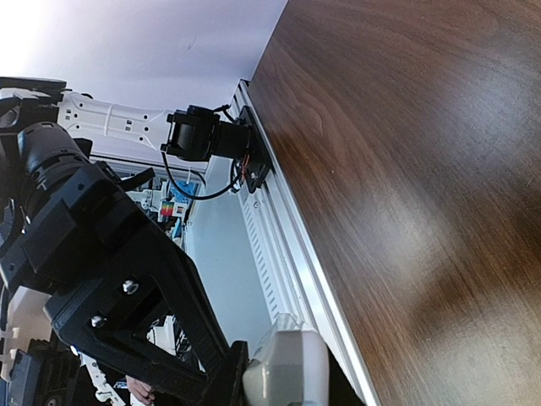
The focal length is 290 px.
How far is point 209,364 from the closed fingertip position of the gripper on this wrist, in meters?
0.028

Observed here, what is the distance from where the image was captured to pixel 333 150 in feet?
0.992

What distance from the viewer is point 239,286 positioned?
47.6 centimetres

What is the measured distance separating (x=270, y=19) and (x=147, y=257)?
22.64 inches

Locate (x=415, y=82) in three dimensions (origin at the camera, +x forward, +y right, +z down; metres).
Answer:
(0.210, 0.120, -0.101)

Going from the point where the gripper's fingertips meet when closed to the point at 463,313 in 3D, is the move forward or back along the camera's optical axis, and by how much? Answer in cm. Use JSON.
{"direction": "forward", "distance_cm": 5.9}

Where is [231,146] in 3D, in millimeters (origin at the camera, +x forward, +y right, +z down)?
(471, -73, -91)

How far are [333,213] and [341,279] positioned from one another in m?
0.068

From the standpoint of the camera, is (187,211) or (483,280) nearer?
(483,280)

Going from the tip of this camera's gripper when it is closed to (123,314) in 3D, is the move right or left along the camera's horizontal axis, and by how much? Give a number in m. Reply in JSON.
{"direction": "left", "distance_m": 0.065}

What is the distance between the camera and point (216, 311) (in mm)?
573

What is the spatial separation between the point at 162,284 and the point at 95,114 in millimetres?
380

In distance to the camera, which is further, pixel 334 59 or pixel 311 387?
pixel 334 59

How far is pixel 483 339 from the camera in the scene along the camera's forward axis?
0.134 meters

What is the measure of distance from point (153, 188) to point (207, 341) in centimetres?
135.3

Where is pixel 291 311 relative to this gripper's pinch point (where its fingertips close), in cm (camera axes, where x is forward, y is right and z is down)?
(23.7, 1.8, 7.8)

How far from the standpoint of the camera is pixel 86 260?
0.095 metres

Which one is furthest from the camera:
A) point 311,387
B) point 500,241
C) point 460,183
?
point 460,183

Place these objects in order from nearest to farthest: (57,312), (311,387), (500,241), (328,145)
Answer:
(311,387)
(57,312)
(500,241)
(328,145)

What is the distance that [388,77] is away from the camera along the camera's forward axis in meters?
0.238

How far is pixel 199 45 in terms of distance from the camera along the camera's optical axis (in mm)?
535

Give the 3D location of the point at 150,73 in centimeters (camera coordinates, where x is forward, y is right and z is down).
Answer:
(55.5, -27.5, -28.4)

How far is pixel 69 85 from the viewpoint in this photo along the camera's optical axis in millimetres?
510

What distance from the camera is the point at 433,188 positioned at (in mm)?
190

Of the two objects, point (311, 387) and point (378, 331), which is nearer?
point (311, 387)

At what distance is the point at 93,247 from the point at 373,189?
22.0 cm

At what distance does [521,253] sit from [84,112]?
1.688ft
